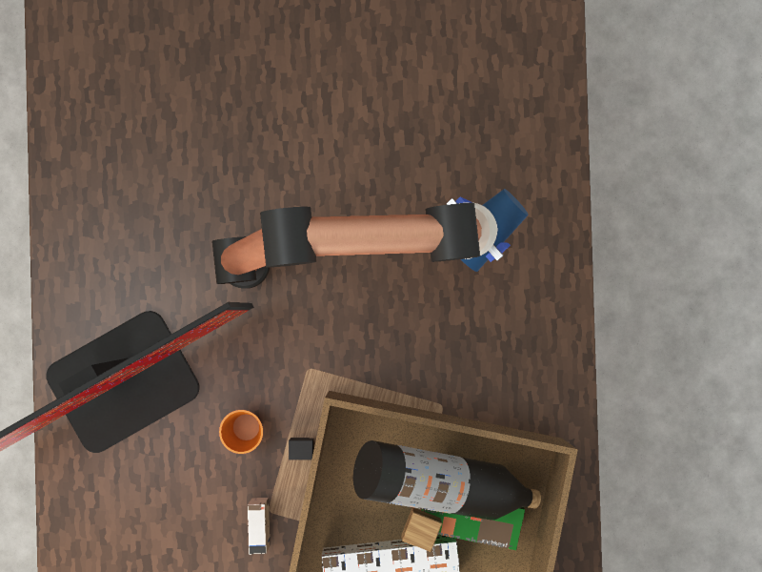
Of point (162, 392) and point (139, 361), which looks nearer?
point (139, 361)

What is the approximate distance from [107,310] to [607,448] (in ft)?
4.26

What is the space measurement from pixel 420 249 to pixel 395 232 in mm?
41

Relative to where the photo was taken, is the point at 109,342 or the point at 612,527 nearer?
the point at 109,342

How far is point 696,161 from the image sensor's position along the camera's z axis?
293.2cm

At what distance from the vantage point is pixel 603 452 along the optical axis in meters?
2.92

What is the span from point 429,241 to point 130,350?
2.461 feet

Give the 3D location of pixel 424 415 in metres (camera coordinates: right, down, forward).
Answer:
(0.069, 0.206, 2.021)

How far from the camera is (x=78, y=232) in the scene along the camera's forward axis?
7.018ft

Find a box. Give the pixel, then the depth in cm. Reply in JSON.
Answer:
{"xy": [258, 525], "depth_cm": 205.6}

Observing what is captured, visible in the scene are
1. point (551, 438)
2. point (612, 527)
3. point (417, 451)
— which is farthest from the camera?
point (612, 527)

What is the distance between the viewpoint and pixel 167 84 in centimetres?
214.4

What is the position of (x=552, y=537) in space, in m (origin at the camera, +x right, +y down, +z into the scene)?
(0.266, 0.389, 1.965)

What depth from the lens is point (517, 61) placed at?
7.038 ft

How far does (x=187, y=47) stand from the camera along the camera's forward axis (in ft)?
7.04

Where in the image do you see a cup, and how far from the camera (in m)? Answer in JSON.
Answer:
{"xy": [241, 431], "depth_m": 2.129}

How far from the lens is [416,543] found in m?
1.98

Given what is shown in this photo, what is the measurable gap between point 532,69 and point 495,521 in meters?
0.76

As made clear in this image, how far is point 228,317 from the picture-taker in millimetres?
1935
